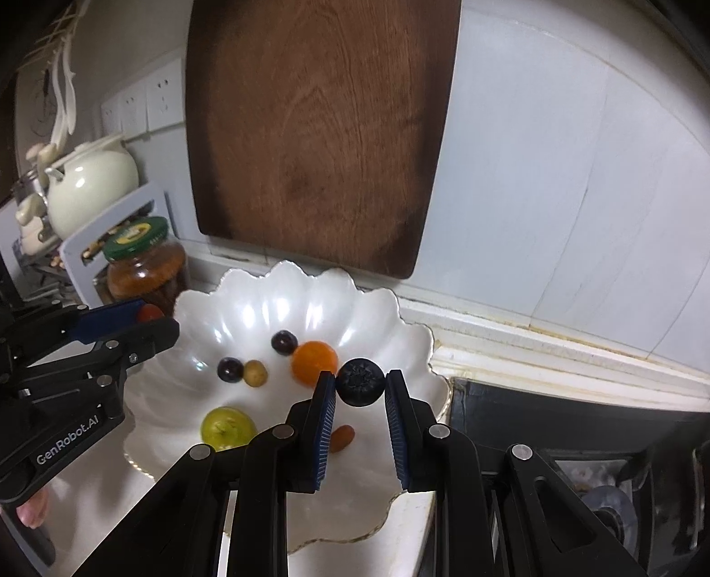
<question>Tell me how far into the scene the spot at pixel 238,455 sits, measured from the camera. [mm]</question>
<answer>69 mm.</answer>
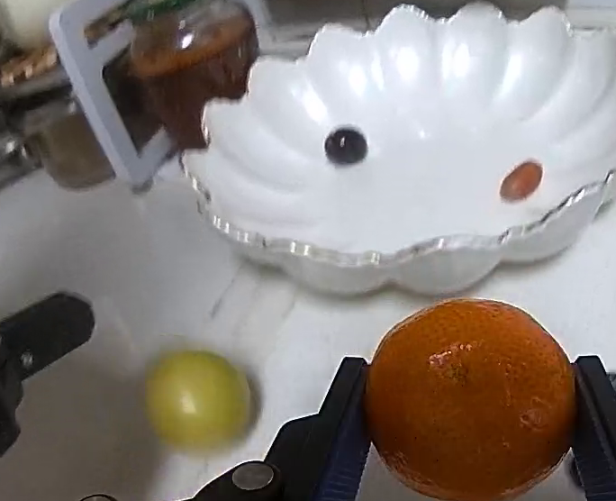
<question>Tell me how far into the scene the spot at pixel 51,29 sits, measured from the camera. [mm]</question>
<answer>354 mm.</answer>
